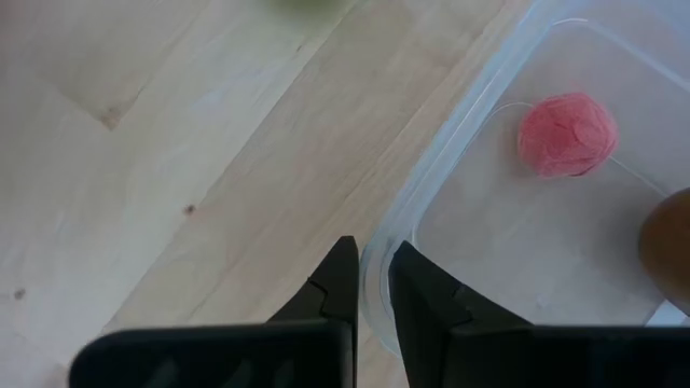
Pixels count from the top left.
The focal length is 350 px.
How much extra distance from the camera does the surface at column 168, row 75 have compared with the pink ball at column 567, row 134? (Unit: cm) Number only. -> 2.3
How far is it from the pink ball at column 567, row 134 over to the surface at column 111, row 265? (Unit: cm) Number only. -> 18.8
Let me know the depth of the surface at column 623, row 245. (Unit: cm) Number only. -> 14.5
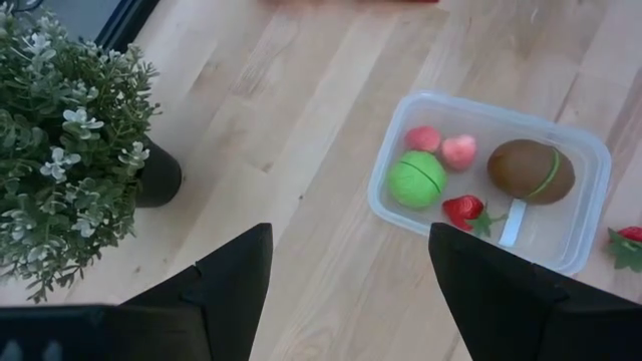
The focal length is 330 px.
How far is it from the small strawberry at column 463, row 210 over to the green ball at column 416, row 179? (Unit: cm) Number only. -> 4.9
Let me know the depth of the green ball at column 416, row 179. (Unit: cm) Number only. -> 28.4
